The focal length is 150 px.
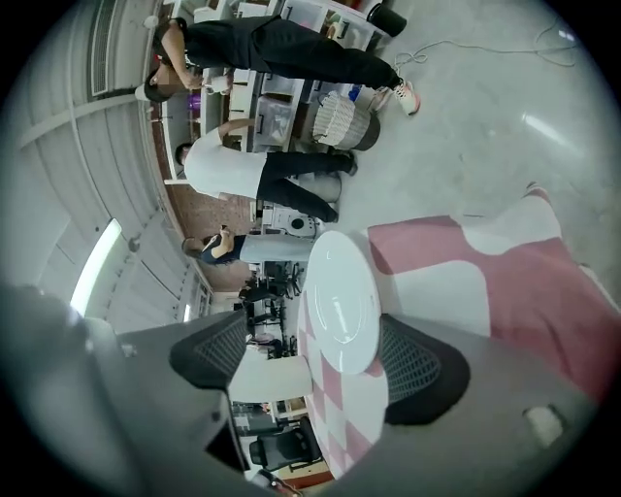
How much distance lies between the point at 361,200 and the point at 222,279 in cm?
456.3

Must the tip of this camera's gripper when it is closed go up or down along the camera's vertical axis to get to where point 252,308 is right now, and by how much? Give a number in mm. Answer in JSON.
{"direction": "down", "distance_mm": 1973}

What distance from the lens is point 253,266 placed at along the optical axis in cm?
359.0

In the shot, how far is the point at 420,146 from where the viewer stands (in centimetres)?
59.6

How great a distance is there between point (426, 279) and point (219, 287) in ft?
18.59

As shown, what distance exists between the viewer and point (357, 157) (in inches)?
45.23

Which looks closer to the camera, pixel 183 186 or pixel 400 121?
pixel 400 121

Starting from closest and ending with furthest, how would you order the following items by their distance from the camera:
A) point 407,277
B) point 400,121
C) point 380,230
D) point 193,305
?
point 407,277
point 380,230
point 400,121
point 193,305

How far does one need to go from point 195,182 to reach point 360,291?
51.24 inches

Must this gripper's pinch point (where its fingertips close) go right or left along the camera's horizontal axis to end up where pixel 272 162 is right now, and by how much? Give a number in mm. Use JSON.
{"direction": "left", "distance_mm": 274}

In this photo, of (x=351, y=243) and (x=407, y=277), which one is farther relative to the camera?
(x=351, y=243)

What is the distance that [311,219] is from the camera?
2052mm

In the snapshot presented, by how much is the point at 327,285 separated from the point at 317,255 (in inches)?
1.53

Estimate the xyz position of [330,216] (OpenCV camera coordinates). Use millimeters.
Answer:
(190, -262, 1383)

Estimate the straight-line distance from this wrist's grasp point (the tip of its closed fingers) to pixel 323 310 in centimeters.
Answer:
7.8

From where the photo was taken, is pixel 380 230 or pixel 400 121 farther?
pixel 400 121

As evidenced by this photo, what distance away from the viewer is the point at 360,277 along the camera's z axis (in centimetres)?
10.5

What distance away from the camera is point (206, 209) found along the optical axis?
228.8 centimetres

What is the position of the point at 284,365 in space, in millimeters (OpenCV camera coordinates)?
(-51, 239, 239)

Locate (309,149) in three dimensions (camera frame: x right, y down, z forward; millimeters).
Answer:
(-16, -1006, 1409)

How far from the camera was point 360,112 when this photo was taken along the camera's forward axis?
2.411ft

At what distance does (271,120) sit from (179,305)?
13.750 feet

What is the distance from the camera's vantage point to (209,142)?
2.611 ft

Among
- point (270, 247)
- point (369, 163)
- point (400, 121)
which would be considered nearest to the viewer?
point (400, 121)

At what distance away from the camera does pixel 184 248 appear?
124.9 centimetres

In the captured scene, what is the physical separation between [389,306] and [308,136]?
77.82 inches

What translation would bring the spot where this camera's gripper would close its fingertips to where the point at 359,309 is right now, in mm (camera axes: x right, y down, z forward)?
(46, -2, 1)
